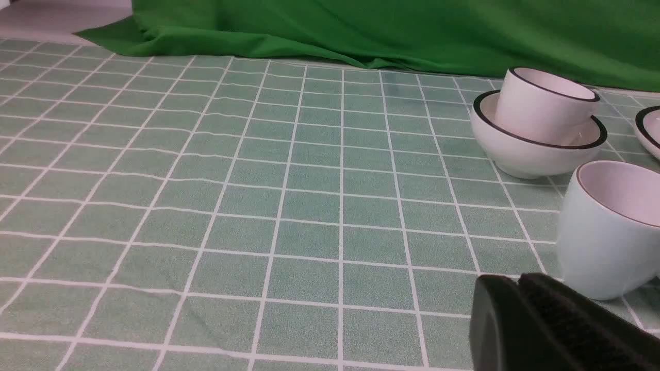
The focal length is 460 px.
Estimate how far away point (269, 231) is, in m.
0.336
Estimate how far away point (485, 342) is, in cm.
10.6
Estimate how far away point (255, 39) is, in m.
0.593
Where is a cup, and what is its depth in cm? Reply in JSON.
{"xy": [611, 232], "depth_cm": 26.7}
